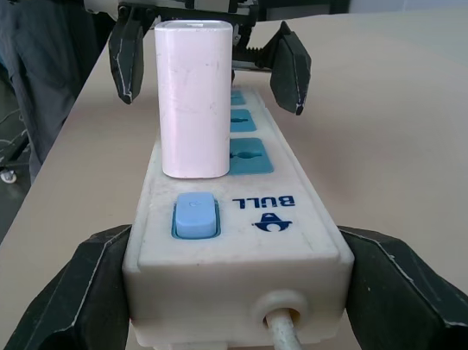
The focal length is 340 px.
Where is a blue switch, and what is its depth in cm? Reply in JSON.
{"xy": [193, 215], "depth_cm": 8.9}
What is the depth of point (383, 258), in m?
0.070
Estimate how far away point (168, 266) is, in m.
0.079
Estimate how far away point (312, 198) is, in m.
0.100
